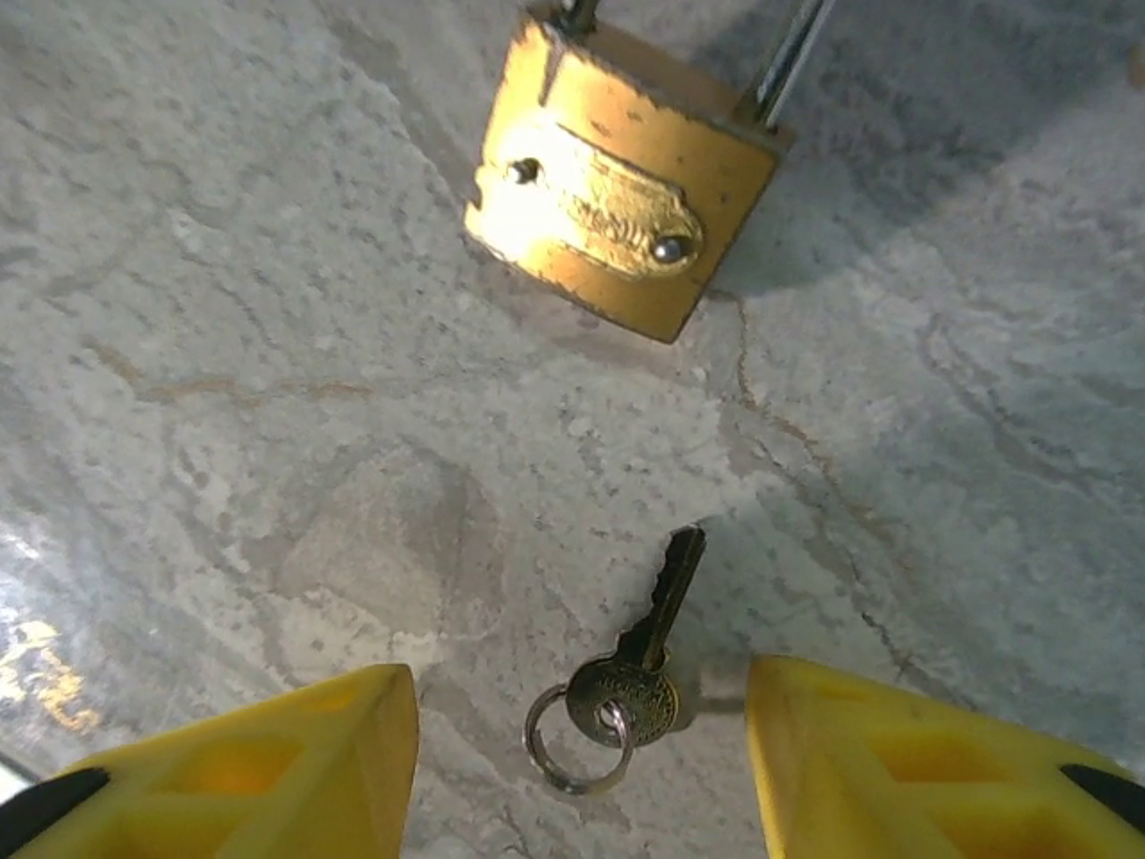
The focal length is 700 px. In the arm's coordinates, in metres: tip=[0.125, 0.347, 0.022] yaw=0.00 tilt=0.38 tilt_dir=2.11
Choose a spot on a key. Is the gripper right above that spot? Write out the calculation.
Key: pixel (630, 680)
Where the gripper would land: (588, 680)
Gap right in the image ≈ 0.006 m
Gap up in the image ≈ 0.001 m
Image right, in the arm's axes = (cos(yaw), sin(yaw)) = (cos(0.00), sin(0.00)) = (1.000, 0.000)
Image up, in the arm's axes = (-sin(yaw), cos(yaw)) = (0.000, 1.000)
Move = gap right * image right + gap up * image up = 0.006 * (1.000, 0.000) + 0.001 * (0.000, 1.000) = (0.006, 0.001) m
Target = tip + move = (0.125, 0.347) + (0.006, 0.001) = (0.131, 0.348) m
Length of the move = sqrt(0.006^2 + 0.001^2) = 0.006 m
Lined up (within 0.02 m)? 0.006 < 0.02, so yes
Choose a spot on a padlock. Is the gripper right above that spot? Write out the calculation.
Padlock: pixel (627, 169)
Where the gripper would land: (588, 680)
Gap right in the image ≈ 0.009 m
Gap up in the image ≈ 0.064 m
Image right, in the arm's axes = (cos(yaw), sin(yaw)) = (cos(0.00), sin(0.00)) = (1.000, 0.000)
Image up, in the arm's axes = (-sin(yaw), cos(yaw)) = (0.000, 1.000)
Move = gap right * image right + gap up * image up = 0.009 * (1.000, 0.000) + 0.064 * (0.000, 1.000) = (0.009, 0.064) m
Target = tip + move = (0.125, 0.347) + (0.009, 0.064) = (0.134, 0.411) m
Length of the move = sqrt(0.009^2 + 0.064^2) = 0.065 m
Lined up (within 0.02 m)? 0.065 >= 0.02, so no
